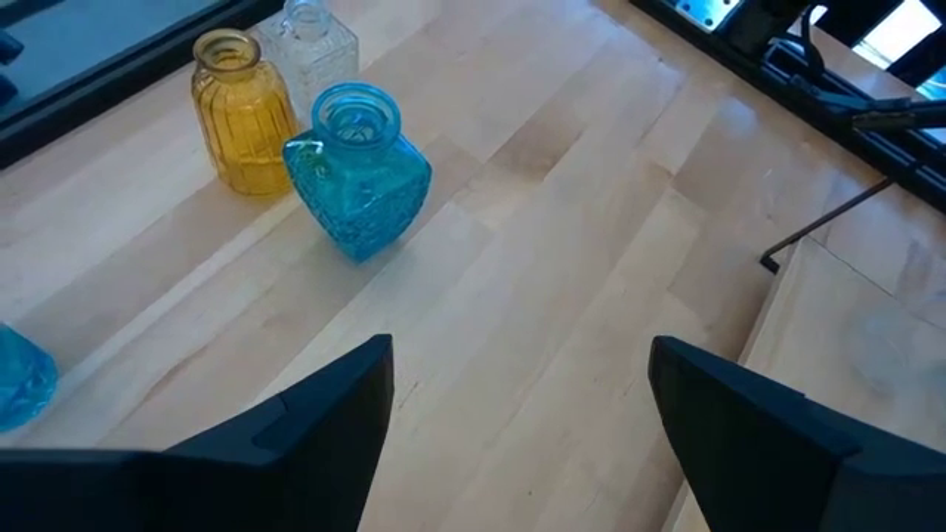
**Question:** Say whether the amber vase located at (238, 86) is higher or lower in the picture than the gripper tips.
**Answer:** higher

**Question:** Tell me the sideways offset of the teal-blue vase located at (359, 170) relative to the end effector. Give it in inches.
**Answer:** left 3.0 in

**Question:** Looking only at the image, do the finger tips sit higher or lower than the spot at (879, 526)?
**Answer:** higher

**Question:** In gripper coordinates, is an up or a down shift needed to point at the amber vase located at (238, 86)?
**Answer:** up

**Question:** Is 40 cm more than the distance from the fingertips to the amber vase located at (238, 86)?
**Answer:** yes

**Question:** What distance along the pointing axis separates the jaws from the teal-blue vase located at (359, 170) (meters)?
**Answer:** 0.176 m

